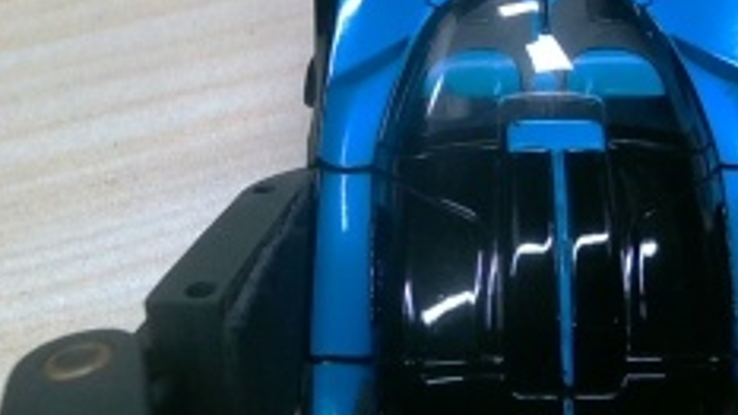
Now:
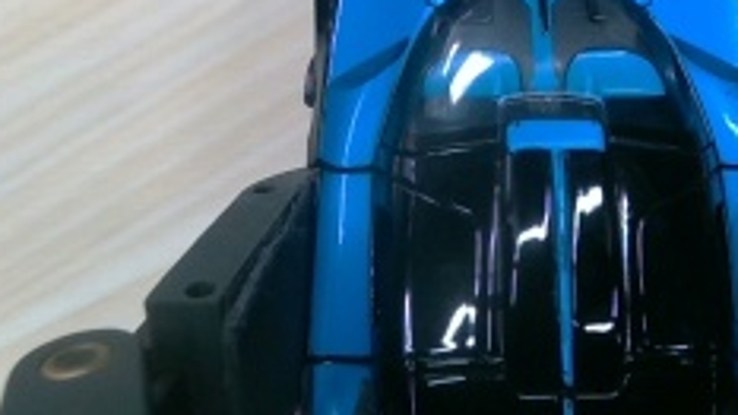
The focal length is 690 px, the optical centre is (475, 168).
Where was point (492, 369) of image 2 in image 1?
moved
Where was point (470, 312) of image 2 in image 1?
moved
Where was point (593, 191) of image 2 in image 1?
moved
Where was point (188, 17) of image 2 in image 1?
out of view
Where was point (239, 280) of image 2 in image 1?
on the gripper
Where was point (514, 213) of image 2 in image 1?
moved
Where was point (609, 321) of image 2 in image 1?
moved
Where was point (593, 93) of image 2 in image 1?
moved
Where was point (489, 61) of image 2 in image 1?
moved
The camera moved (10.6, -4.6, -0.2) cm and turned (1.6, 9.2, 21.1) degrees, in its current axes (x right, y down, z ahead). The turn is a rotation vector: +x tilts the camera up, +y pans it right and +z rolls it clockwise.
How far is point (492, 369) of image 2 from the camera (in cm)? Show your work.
Same point in image 1: it moved, so can't triangulate
Estimated depth: about 7.8 cm
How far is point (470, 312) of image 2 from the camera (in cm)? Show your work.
Same point in image 1: it moved, so can't triangulate
Estimated depth: about 8.0 cm
